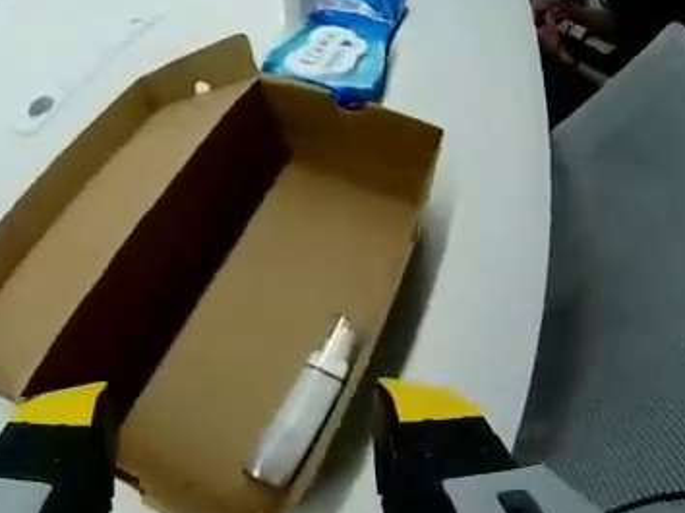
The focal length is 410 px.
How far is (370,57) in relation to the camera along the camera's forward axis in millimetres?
410

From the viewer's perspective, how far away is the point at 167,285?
0.885 ft

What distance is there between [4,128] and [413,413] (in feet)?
1.789

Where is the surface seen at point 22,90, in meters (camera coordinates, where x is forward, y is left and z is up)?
(0.401, 0.433, 0.225)

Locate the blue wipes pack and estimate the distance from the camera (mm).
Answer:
[333, 49], 410 mm

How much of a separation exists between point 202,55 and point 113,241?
0.623ft

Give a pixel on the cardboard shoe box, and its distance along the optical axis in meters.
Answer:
(194, 254), 0.292 meters

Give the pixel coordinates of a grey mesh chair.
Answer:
(668, 270)

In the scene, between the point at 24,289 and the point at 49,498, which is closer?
the point at 49,498

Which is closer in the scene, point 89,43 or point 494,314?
point 494,314

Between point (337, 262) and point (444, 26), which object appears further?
point (444, 26)

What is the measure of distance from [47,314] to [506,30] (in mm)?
683

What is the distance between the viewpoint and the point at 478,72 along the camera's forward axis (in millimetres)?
471

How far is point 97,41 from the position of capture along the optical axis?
458 millimetres

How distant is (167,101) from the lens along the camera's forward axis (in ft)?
1.198

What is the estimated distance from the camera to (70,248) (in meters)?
0.247

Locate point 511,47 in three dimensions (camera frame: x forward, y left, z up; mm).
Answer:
(517, -270, 292)

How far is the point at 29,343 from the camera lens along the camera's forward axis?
18.7 cm

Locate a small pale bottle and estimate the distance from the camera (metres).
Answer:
[306, 401], 0.244 metres

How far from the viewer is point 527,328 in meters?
0.314

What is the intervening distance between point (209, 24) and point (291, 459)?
539 mm
